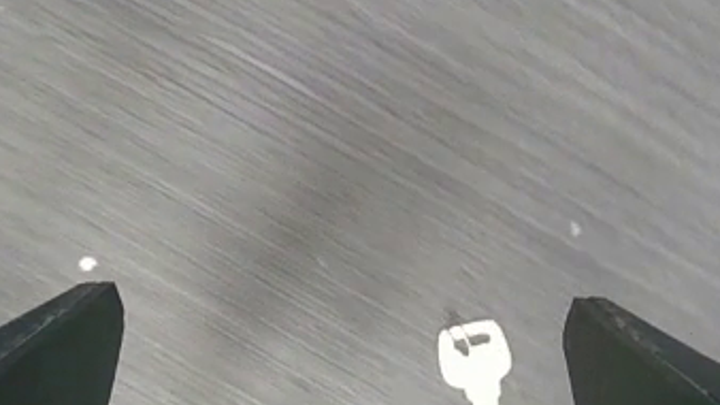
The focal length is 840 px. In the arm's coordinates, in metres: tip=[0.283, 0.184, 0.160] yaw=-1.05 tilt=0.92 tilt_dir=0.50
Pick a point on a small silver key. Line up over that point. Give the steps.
Small silver key: pixel (478, 384)
Going straight down, the gripper lands at: (335, 285)
Offset right in the image: about 0.050 m
Offset up in the image: about -0.035 m
Image right, in the arm's axes = (cos(yaw), sin(yaw)) = (cos(-1.05), sin(-1.05)) = (0.498, -0.867)
Image up, in the arm's axes = (-sin(yaw), cos(yaw)) = (0.867, 0.498)
Move = offset right * image right + offset up * image up = 0.050 * (0.498, -0.867) + (-0.035) * (0.867, 0.498) = (-0.005, -0.061) m
Target = tip + move = (0.283, 0.184) + (-0.005, -0.061) = (0.278, 0.123) m
Distance to move = sqrt((-0.005)^2 + (-0.061)^2) = 0.061 m
Lined up already (within 0.02 m)? 0.061 >= 0.02, so no
